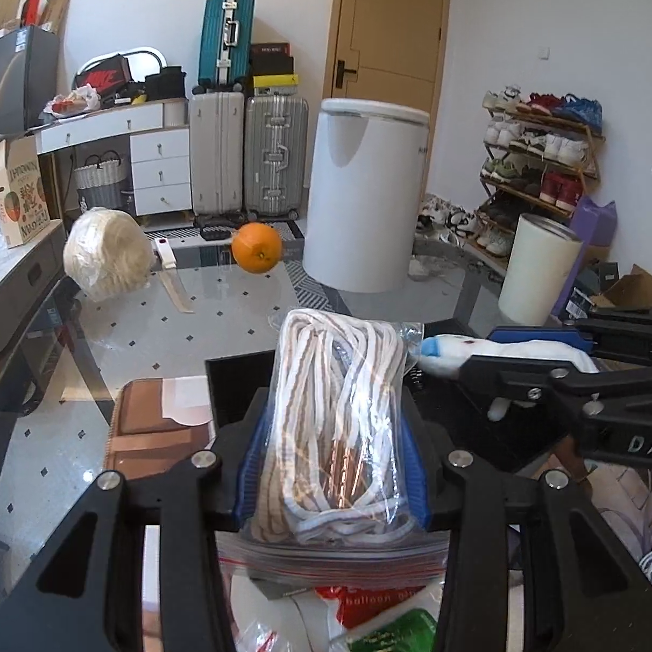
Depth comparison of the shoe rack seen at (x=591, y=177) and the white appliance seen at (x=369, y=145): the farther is the shoe rack.
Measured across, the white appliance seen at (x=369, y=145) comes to 5 inches.
